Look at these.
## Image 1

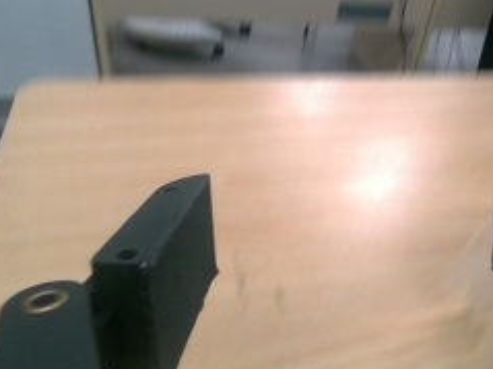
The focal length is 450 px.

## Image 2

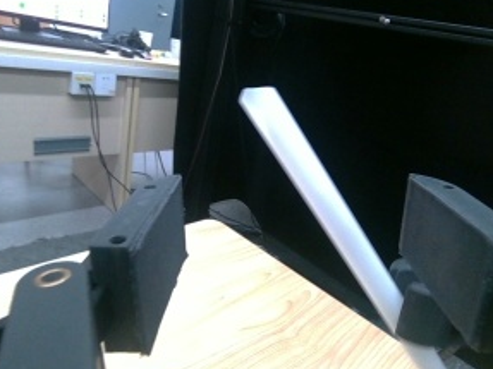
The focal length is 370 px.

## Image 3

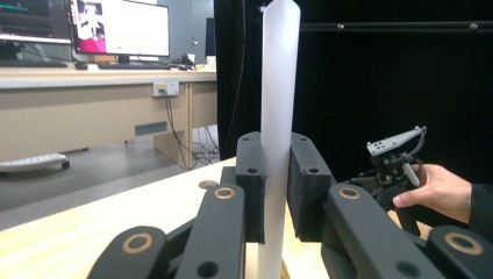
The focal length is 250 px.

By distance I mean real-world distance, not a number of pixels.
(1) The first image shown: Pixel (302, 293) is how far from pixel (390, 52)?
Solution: 173.6 cm.
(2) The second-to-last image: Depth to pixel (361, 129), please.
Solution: 121.2 cm.
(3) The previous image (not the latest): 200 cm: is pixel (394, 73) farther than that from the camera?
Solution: Nope.
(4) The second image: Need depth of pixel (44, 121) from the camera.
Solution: 137.5 cm.
